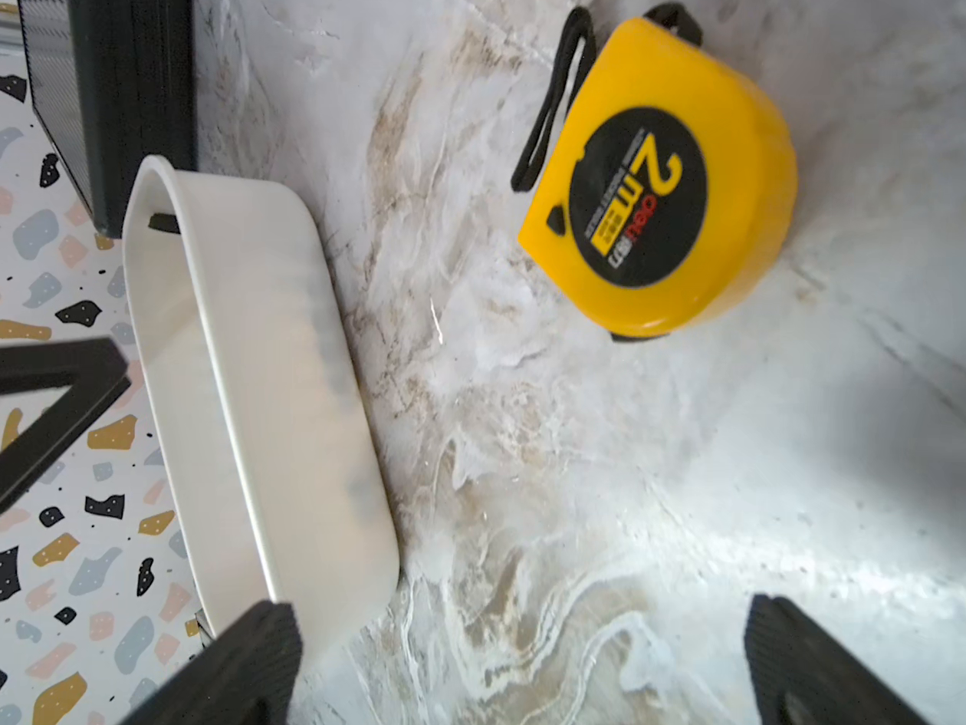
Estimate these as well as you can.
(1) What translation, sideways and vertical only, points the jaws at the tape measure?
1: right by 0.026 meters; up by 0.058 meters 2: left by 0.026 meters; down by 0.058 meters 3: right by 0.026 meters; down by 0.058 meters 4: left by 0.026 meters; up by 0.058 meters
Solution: 1
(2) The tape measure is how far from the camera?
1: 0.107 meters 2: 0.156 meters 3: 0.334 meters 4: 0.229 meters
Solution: 1
